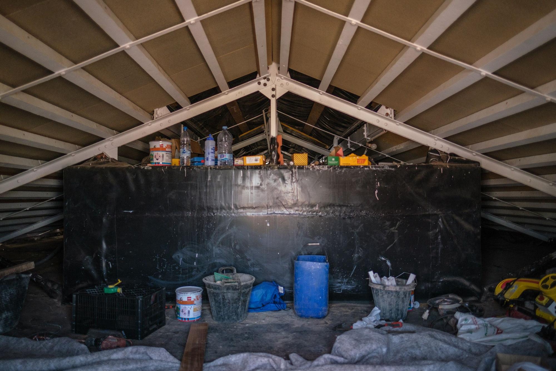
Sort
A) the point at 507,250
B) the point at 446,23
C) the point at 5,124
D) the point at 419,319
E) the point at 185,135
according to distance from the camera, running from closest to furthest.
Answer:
1. the point at 446,23
2. the point at 5,124
3. the point at 419,319
4. the point at 185,135
5. the point at 507,250

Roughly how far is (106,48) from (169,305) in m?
2.34

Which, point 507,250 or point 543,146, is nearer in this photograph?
point 543,146

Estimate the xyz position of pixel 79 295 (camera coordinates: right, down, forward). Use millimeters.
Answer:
(-1616, 893, 2738)

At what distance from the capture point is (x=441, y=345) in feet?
7.16

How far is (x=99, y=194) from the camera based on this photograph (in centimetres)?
336

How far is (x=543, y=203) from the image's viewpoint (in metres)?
3.70

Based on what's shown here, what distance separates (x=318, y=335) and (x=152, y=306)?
135 cm

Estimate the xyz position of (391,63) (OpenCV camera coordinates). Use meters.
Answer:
(0.87, -0.94, 2.60)

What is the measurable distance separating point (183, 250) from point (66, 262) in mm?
1137

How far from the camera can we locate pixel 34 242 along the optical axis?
7105 millimetres

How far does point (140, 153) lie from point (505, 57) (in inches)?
159

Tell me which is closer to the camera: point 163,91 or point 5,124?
point 5,124

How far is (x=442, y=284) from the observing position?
340 cm

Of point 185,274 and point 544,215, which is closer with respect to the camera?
point 185,274

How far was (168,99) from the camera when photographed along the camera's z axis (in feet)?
10.7

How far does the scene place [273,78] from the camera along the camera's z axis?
3.49 meters

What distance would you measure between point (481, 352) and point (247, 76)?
3159 mm

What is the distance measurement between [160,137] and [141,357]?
9.28 feet

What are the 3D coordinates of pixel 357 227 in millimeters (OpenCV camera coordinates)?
(808, 429, 3430)

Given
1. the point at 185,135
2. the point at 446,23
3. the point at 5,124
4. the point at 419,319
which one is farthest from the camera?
the point at 185,135

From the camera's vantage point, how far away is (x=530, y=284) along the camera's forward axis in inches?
121

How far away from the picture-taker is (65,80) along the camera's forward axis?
2.34 metres
